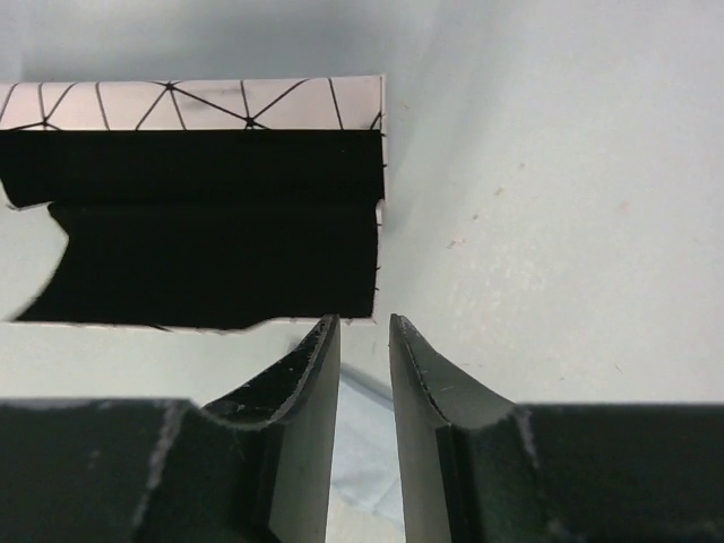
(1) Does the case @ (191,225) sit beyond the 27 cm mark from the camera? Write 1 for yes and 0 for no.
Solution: 0
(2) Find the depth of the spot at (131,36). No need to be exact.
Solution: 20 cm.
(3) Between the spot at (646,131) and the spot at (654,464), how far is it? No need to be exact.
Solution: 20 cm.
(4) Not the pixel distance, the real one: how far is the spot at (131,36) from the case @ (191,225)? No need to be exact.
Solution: 9 cm.
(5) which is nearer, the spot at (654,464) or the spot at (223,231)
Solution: The spot at (654,464).
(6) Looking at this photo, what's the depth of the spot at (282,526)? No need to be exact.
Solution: 7 cm.
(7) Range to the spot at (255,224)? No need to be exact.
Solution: 20 cm.
